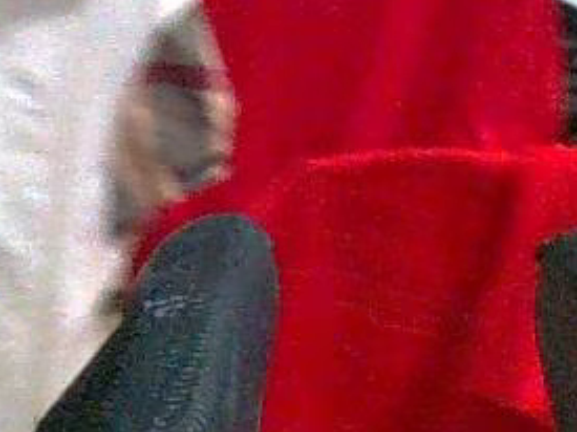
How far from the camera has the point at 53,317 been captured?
65.7cm

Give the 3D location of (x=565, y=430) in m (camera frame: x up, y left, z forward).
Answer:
(-0.022, -0.028, 0.086)

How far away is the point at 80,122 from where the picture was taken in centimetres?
58.2

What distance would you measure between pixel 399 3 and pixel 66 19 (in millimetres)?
263

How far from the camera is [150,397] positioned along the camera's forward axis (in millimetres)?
66

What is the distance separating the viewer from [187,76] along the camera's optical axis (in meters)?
0.550

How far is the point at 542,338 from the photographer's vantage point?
93mm

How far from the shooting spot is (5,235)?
647 millimetres

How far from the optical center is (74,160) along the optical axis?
596 mm

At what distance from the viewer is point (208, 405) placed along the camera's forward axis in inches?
2.59

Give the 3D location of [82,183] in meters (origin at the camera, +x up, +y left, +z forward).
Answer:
(0.023, 0.141, 0.599)

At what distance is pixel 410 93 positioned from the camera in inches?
27.58

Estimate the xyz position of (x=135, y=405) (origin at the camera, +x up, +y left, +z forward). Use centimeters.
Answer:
(-1.4, 1.1, 6.5)
